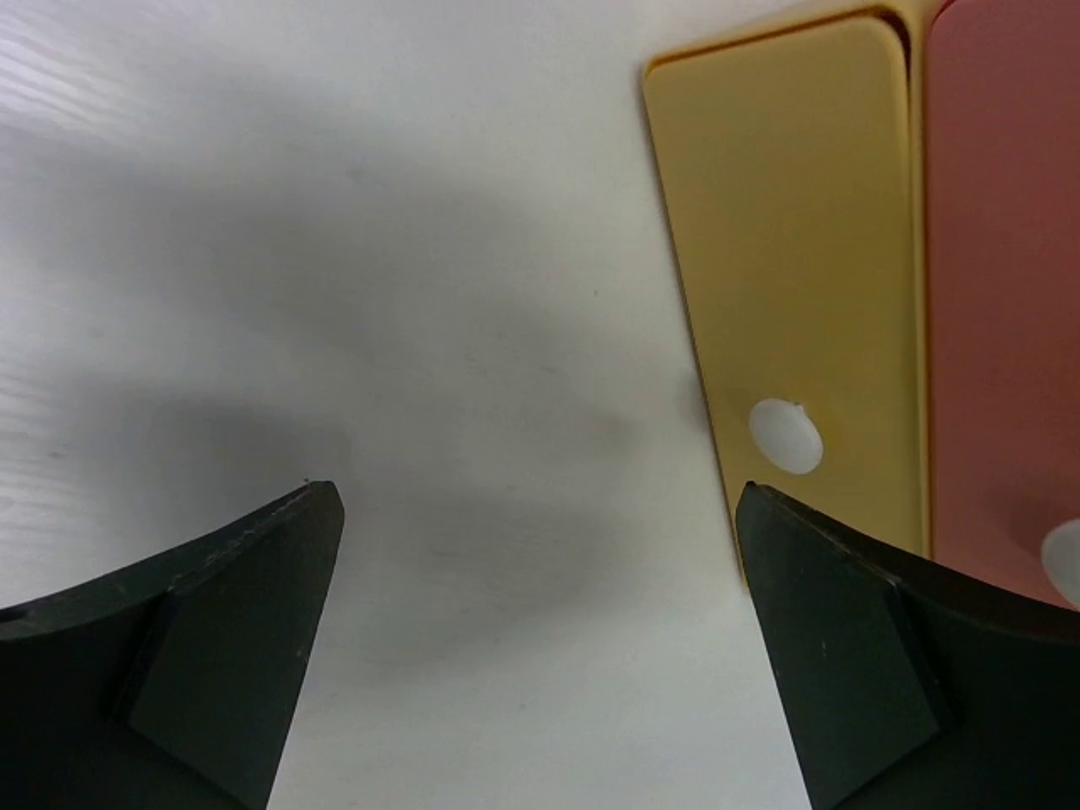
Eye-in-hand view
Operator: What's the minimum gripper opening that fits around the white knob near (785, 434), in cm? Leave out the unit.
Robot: 2.1
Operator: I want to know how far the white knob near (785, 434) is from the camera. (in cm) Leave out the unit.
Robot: 16.5
